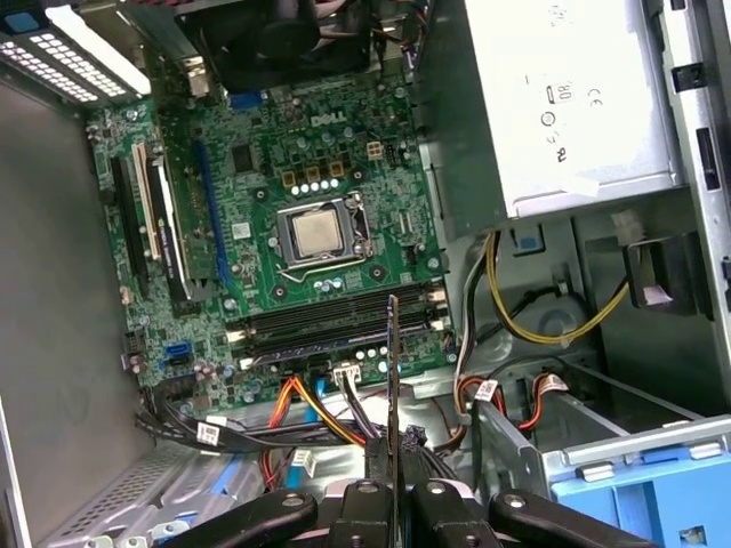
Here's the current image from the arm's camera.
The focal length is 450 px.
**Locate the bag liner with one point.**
Bag liner not found.

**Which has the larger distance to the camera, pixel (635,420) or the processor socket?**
processor socket

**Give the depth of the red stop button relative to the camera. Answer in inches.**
Not visible.

